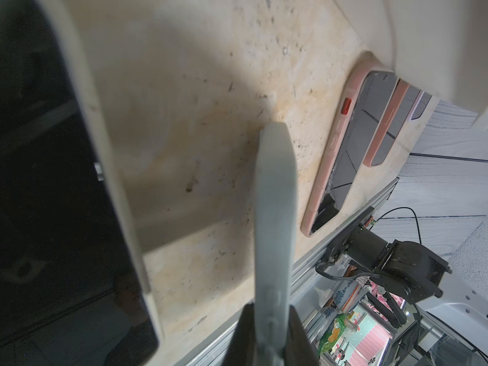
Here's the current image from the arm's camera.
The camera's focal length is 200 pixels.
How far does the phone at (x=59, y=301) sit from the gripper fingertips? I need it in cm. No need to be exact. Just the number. 7
